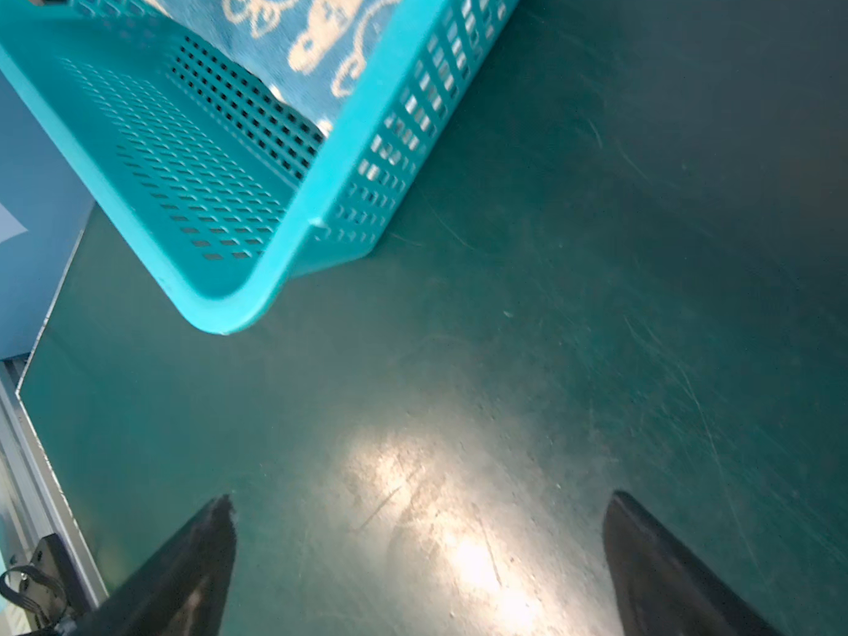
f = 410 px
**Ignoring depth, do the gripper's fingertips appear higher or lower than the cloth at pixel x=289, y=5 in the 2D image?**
In the 2D image, the gripper's fingertips appear lower than the cloth at pixel x=289, y=5.

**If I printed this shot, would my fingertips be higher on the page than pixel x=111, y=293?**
No.

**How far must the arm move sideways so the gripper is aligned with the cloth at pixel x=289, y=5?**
6.7 cm to the left or so.

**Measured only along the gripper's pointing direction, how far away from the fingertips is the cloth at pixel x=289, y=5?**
Close to 23.4 cm.

